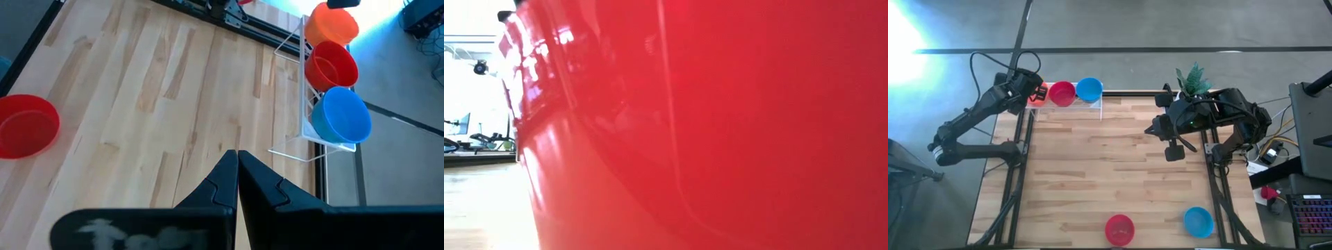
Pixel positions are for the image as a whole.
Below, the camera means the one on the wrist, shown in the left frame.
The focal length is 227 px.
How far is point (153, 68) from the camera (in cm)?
56.2
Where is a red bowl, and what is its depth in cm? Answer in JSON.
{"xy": [333, 64], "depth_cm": 54.2}
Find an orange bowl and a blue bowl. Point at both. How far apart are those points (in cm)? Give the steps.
Orange bowl: at (333, 24), depth ≈ 53.2 cm
Blue bowl: at (340, 114), depth ≈ 49.5 cm
Gap in the image plane ≈ 21.6 cm
Depth gap = 53.2 − 49.5 = 3.7 cm
Total distance = √(gap in the image plane² + depth gap²) = √(21.6² + 3.7²) = 21.9 cm
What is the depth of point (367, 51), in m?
2.472
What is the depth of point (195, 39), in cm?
63.8
